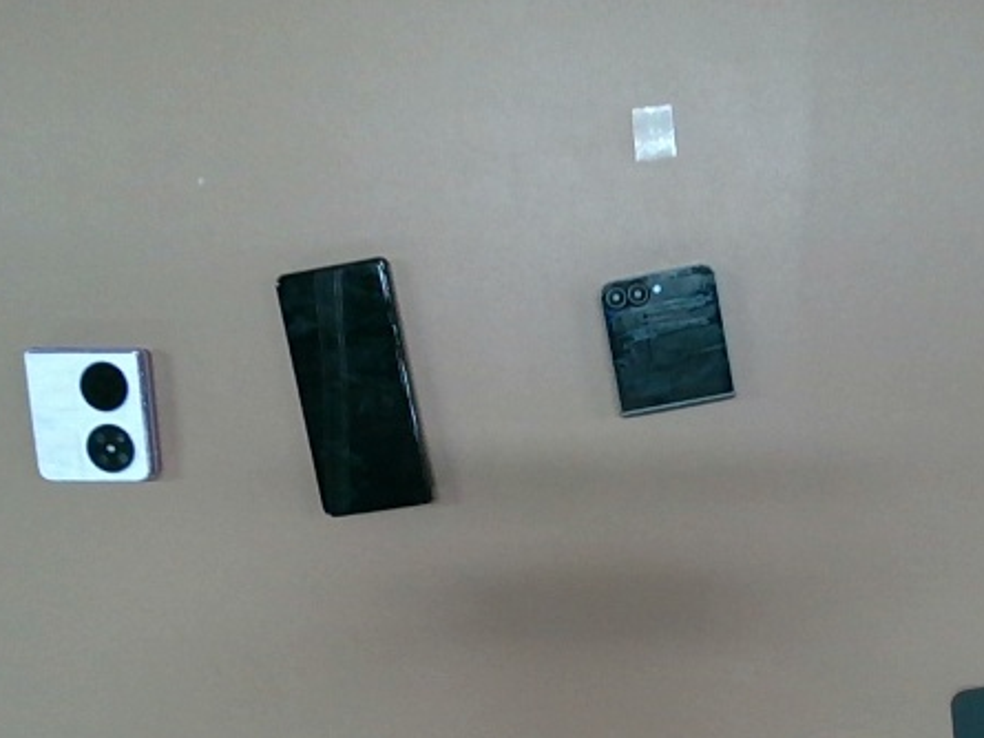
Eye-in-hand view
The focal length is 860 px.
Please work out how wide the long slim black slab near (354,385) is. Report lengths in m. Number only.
0.071
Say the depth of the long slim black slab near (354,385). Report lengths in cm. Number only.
53.8
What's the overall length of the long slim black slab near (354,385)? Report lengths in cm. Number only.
15.6
